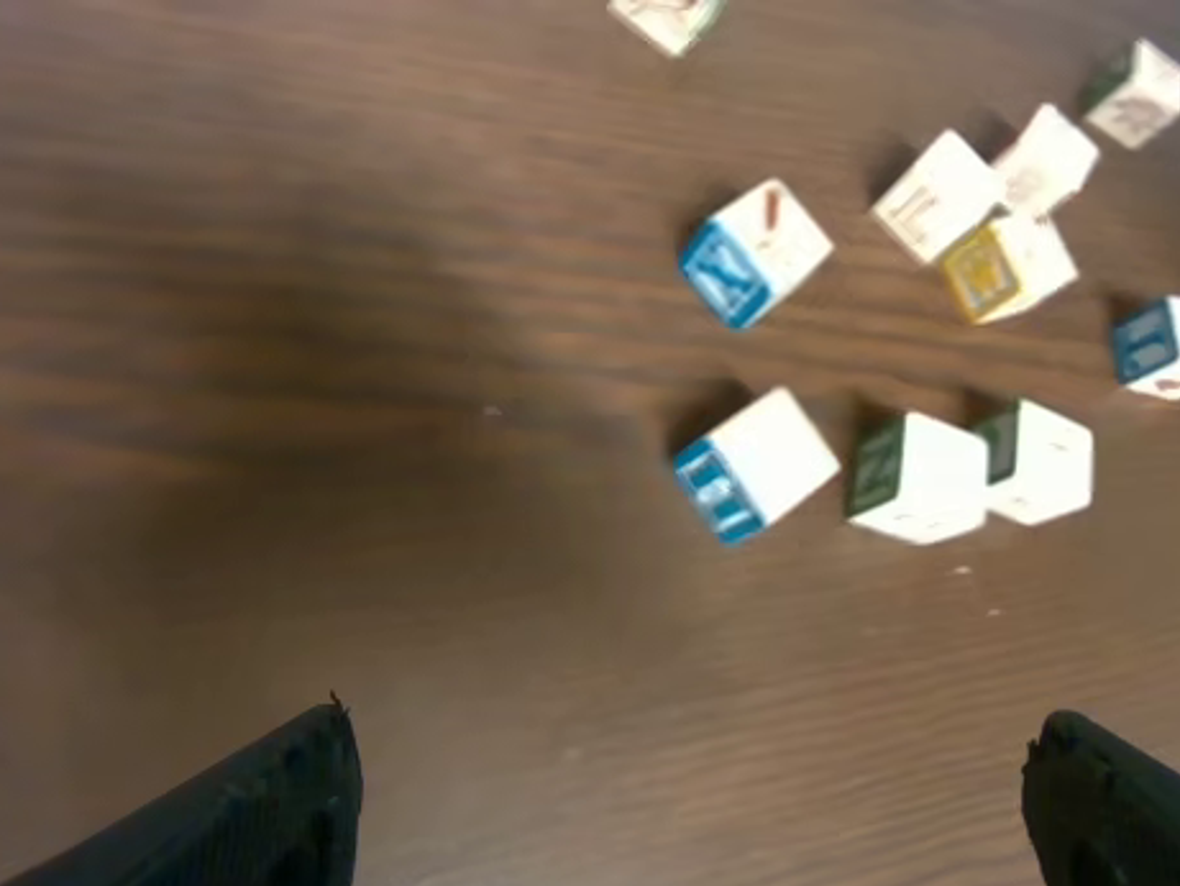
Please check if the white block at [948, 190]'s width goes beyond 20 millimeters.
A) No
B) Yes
B
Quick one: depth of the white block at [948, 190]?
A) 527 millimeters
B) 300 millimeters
B
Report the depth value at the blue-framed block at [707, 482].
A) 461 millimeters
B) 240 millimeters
B
